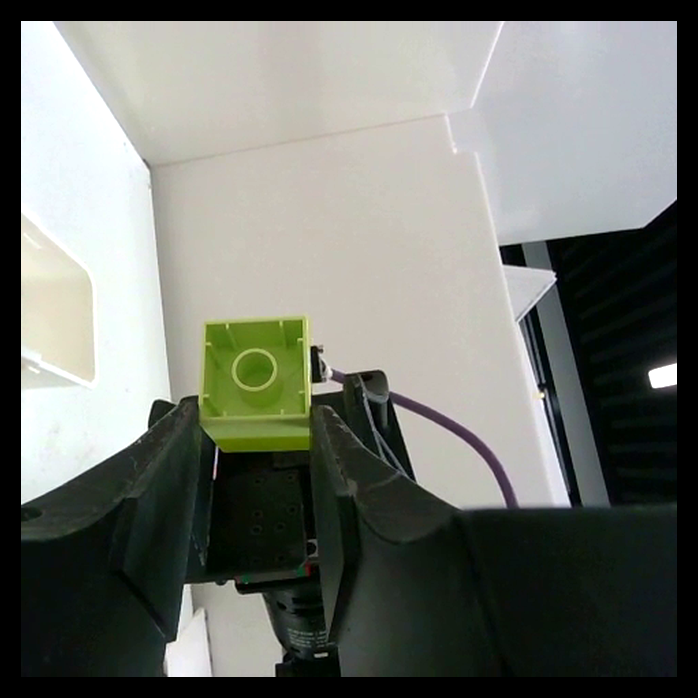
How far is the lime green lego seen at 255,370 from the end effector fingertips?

1.9 centimetres

